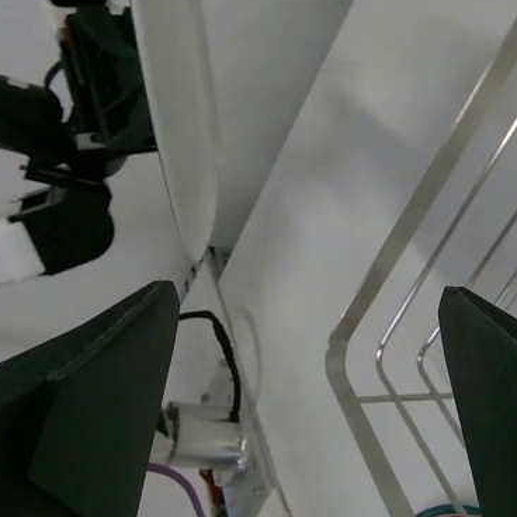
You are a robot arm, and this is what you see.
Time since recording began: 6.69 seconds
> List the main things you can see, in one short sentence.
There is a wire rack, a white surface, dark gripper fingers, a black cable, a purple cable and some black and silver machine parts.
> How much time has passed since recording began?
6.69 seconds
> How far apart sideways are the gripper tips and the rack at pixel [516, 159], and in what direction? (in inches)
right 5.7
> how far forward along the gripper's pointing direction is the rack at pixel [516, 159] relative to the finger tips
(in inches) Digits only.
8.0
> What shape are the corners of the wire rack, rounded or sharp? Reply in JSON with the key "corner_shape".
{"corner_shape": "rounded"}
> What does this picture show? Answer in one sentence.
A tilted close-up view from a gripper shows its two dark fingers over a white surface, with a wire rack on one side and machine parts and cables on the other.
